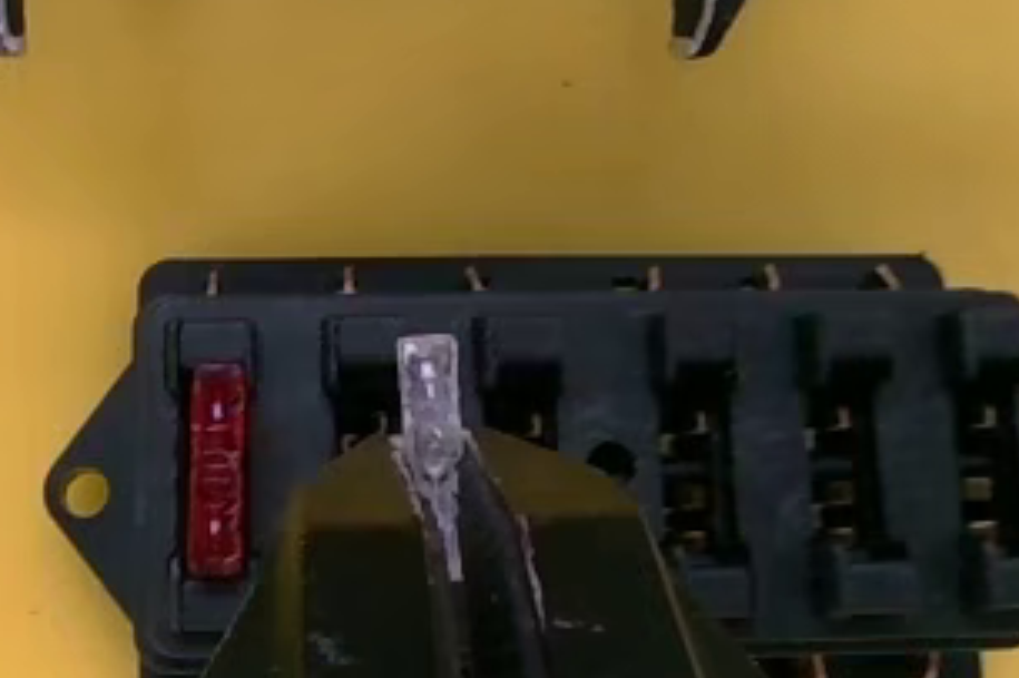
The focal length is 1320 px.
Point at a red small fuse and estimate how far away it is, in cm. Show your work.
Location: (222, 465)
Edges: (214, 579), (219, 366)
Apparent size = sqrt((219 - 214)**2 + (579 - 366)**2) = 213 px
Actual size ~ 2.1 cm
Distance from the camera = focal length * actual size / apparent size = 1320 * 2.1 / 213 = 13.0 cm
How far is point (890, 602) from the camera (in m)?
0.129
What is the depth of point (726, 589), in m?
0.129
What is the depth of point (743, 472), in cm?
13.4
